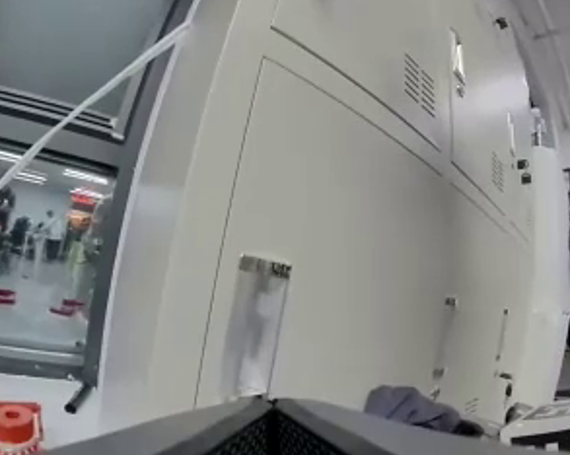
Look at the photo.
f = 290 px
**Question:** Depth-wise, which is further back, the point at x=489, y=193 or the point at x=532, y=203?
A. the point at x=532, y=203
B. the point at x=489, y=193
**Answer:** A. the point at x=532, y=203

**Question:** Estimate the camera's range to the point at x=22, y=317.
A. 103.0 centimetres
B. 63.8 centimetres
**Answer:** B. 63.8 centimetres

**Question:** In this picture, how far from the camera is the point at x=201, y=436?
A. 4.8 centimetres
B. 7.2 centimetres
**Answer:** B. 7.2 centimetres

